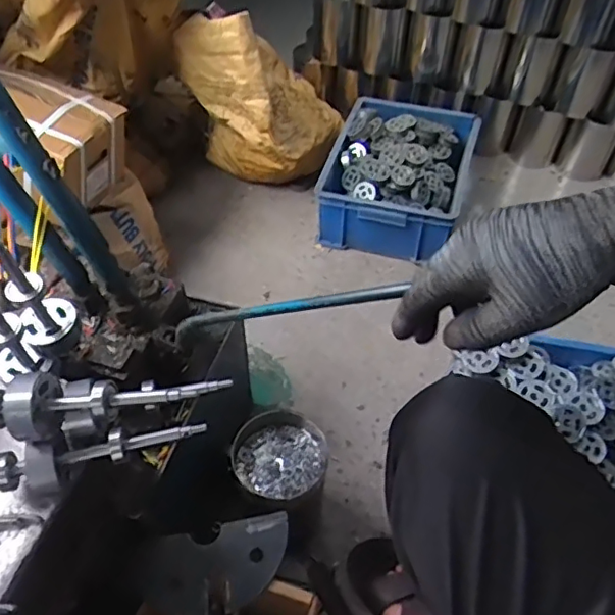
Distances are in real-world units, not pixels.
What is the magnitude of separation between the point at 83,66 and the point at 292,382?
0.751 meters

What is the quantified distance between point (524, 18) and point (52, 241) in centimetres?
121.3

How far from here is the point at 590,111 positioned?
1.437 meters

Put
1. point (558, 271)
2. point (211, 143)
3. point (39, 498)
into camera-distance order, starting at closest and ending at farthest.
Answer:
point (558, 271)
point (39, 498)
point (211, 143)

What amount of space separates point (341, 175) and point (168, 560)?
0.947 metres

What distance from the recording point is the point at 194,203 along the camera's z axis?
4.647 ft

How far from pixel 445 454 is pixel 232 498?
47.6 centimetres

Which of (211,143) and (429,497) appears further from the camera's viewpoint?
(211,143)

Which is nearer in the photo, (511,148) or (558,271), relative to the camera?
(558,271)

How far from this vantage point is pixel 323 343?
1131mm

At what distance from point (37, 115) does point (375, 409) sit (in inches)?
30.66

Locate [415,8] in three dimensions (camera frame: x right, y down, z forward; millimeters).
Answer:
(262, -723, 1427)

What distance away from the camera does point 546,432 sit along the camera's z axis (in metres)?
0.487

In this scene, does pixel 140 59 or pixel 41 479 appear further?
pixel 140 59

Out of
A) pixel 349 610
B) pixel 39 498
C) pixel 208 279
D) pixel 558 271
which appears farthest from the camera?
pixel 208 279

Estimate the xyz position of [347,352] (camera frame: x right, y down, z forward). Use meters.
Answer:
(0.077, 0.087, 1.131)

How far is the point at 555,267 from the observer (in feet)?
1.136

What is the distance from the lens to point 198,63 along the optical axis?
3.988 ft

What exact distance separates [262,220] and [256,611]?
87.3 cm

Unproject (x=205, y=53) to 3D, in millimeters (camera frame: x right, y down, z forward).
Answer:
(-206, -512, 1186)

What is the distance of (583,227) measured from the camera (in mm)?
349

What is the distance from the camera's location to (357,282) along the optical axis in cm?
129.6

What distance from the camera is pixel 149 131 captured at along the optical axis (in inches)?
54.36
